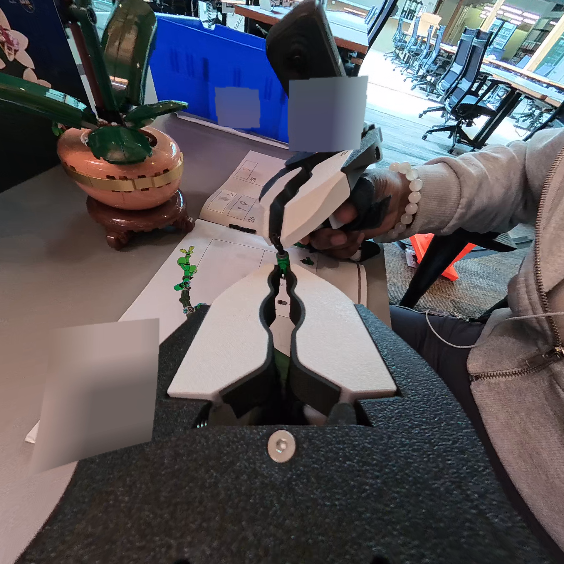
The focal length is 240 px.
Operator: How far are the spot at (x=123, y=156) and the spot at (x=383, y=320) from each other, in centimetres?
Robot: My estimate is 22.7 centimetres.
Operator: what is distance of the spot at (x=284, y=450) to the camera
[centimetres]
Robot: Roughly 5.3 centimetres from the viewpoint.
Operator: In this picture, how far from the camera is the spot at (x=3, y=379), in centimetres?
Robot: It's about 13.0 centimetres away.
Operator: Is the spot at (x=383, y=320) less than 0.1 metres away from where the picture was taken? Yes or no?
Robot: No.
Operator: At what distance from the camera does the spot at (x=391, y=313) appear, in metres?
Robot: I'd say 0.376 metres.
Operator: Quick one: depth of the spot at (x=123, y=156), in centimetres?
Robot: Its depth is about 14.7 centimetres.
